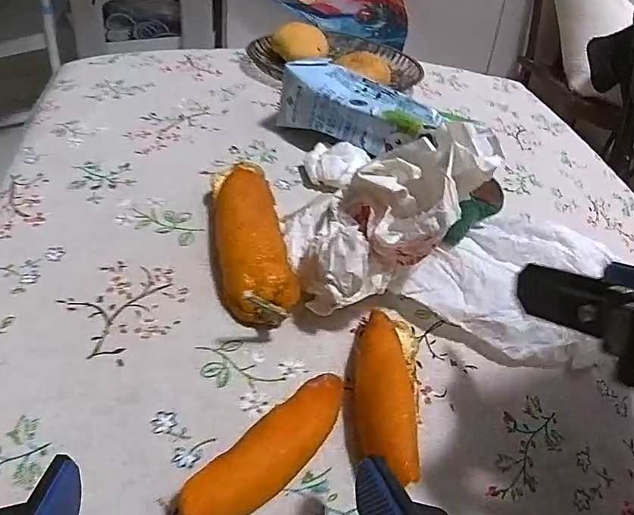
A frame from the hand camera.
The spot at pixel (435,75) closer than the spot at pixel (292,9)? Write 1 for yes and 0 for no.
1
depth from camera for the spot at pixel (145,110)
(Unit: m) Round it.
0.30
is the spot at pixel (53,185) more distant from the lens than the spot at pixel (208,487)
Write 1 for yes and 0 for no.
1
depth check: the spot at pixel (251,65) vs the spot at pixel (310,446), which is farther
spot at pixel (251,65)
What is the direct line distance between the spot at pixel (208,487) and the spot at pixel (251,65), in m? Round it.
0.35
If you measured straight from the spot at pixel (310,446) to the spot at pixel (292,9) with a ruler, what would you get, in m? Round it.
1.11
Using depth, how far is the spot at pixel (53,185) from the spot at pixel (145,110), in m? Round it.
0.10
